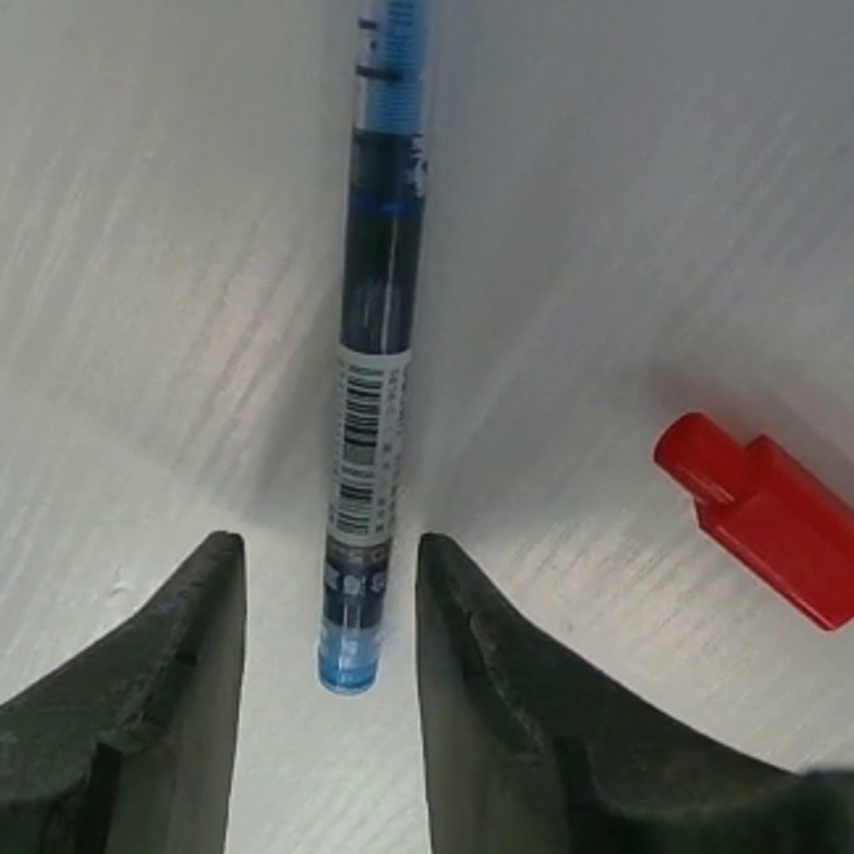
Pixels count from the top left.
Question: lateral offset of the pen from the gripper fingers?
Answer: 0.006 meters right.

Question: How far back from the lens is the pen?
Answer: Around 0.130 meters.

